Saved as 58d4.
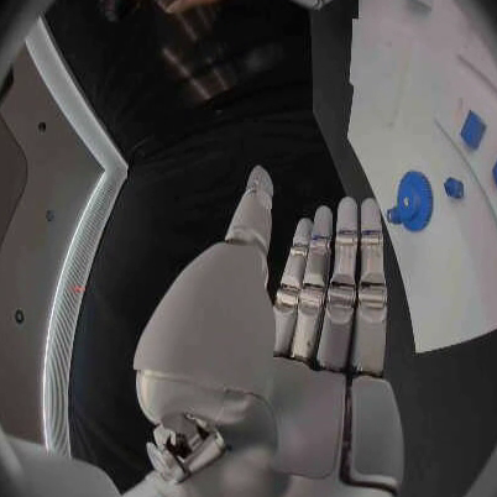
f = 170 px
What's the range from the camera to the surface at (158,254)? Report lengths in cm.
90.4cm
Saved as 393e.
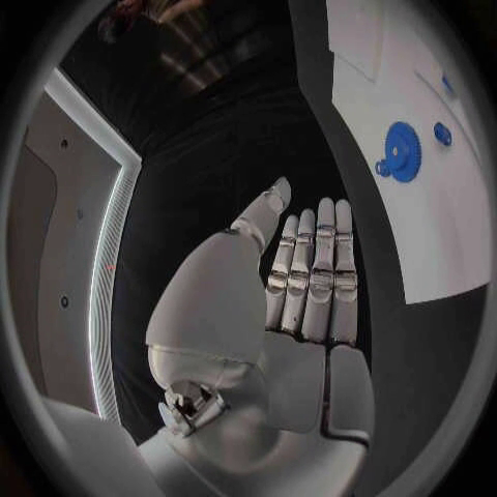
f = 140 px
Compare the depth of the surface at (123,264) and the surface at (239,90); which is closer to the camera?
the surface at (239,90)
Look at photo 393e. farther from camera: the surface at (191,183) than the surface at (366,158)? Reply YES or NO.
YES
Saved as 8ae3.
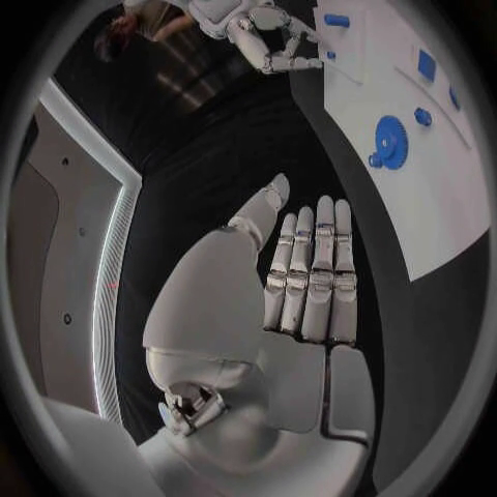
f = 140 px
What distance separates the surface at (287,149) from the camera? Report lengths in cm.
76.6cm
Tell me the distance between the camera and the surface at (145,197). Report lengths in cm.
125.3cm
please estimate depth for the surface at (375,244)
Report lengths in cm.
23.9cm
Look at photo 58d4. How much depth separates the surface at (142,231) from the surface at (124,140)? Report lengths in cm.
25.1cm
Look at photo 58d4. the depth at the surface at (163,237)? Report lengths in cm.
93.8cm
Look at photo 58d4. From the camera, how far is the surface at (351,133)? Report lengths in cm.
31.1cm
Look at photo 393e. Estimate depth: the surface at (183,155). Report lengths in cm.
101.3cm
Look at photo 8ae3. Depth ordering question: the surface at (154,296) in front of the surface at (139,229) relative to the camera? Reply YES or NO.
YES
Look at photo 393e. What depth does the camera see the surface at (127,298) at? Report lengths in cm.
90.2cm
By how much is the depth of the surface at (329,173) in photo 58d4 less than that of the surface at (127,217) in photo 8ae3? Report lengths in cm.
47.1cm
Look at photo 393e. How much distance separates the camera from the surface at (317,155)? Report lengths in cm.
64.5cm
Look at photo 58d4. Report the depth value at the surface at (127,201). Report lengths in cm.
127.2cm
